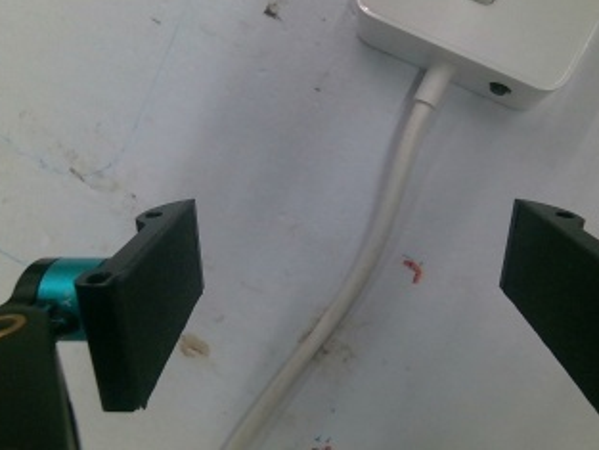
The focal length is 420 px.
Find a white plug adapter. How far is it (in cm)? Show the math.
Position in the image: (511, 35)
Edge pixels: (379, 49), (584, 49)
Span in pixels = 584 - 379 = 205 px
Actual span: about 7.7 cm
Depth = focal length * actual span / span in pixels = 420 * 7.7 / 205 = 15.8 cm
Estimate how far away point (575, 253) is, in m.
0.082
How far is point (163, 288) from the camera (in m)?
0.087
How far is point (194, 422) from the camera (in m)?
0.201
